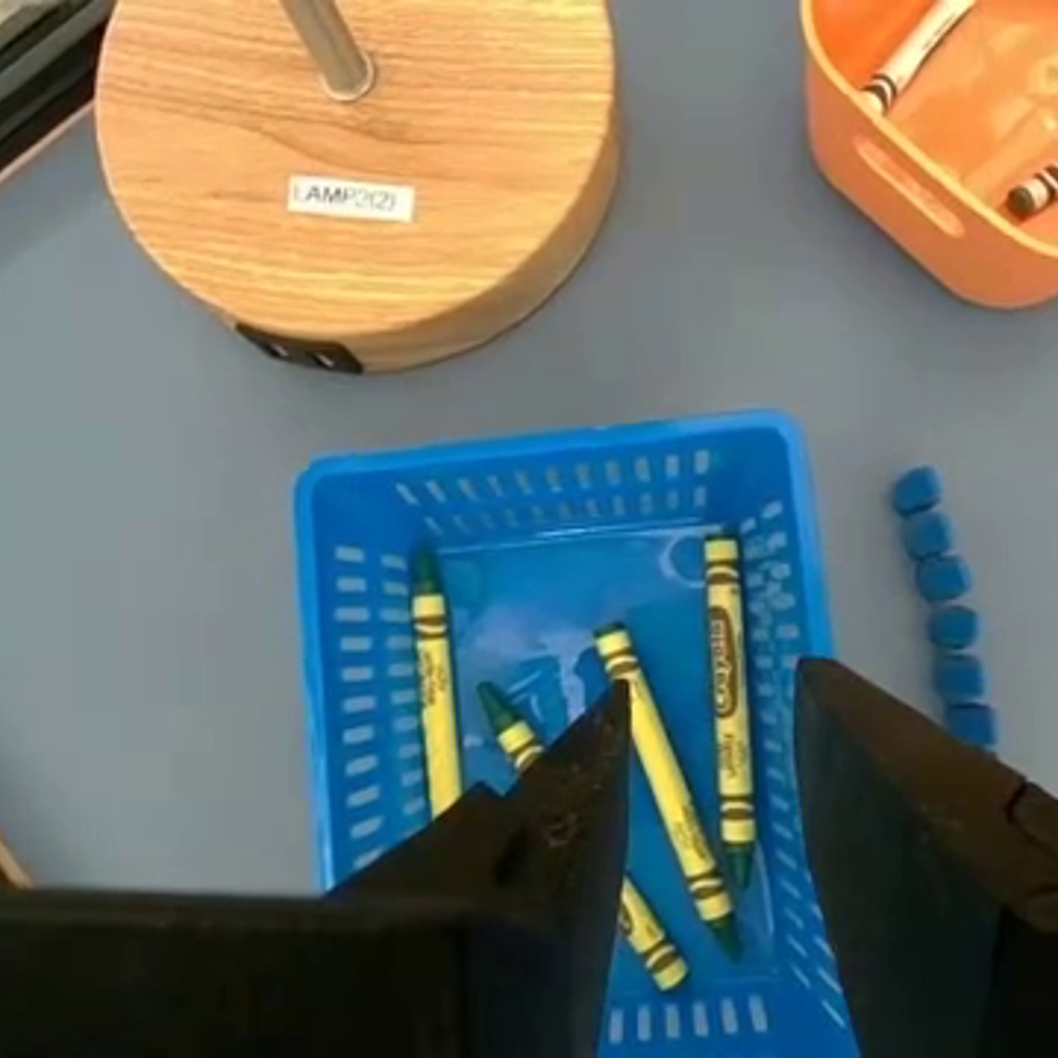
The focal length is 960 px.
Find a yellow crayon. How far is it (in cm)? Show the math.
Location: (671, 794)
Edge pixels: (607, 626), (733, 956)
Size in pixels = sqrt((733 - 607)^2 + (956 - 626)^2) = 353 px
Physical size: about 9.0 cm
Distance = focal length * physical size / size in pixels = 960 * 9.0 / 353 = 24.5 cm
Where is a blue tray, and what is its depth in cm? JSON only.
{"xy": [568, 515], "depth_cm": 24.8}
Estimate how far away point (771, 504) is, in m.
0.218
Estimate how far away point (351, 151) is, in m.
0.243
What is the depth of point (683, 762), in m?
0.252
